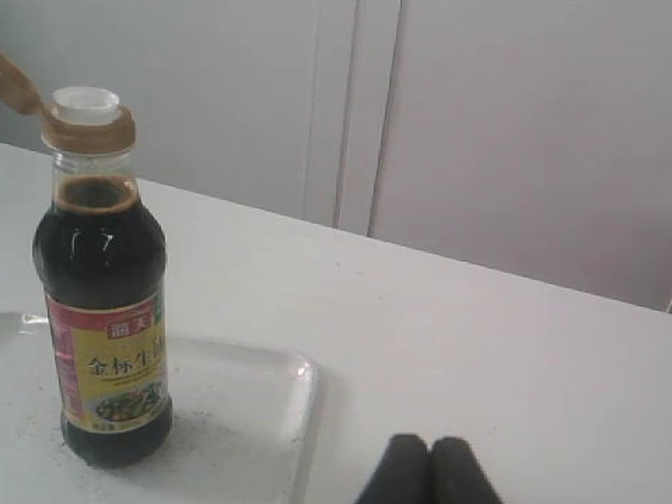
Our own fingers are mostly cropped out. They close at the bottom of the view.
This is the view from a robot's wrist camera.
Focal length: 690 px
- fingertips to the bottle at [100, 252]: 30 cm
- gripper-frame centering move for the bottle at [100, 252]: left by 17 cm and down by 3 cm
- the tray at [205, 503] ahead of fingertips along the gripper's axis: 27 cm
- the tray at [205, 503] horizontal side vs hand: left
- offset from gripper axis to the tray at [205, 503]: left by 14 cm and down by 20 cm
